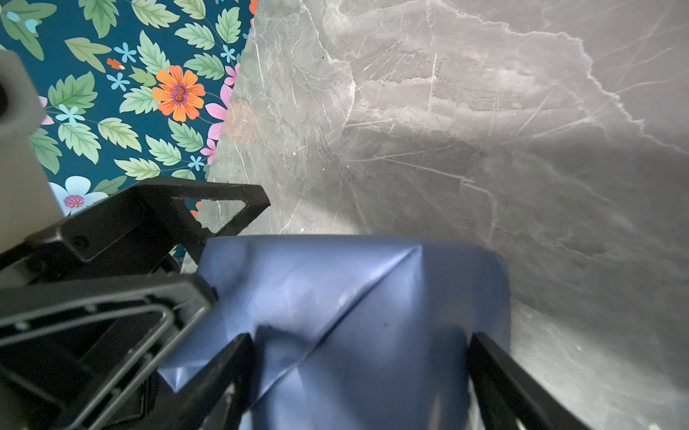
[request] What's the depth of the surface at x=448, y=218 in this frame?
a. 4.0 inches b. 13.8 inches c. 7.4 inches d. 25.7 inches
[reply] c.
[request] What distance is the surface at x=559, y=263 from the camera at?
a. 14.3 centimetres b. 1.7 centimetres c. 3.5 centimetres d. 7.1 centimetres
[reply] a.
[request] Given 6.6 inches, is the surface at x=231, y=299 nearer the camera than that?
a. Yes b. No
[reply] a.
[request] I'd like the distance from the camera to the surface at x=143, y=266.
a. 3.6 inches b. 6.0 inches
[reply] b.
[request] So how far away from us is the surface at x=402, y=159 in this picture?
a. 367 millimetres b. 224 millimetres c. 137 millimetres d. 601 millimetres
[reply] b.
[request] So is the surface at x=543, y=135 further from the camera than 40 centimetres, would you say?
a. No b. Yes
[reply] a.
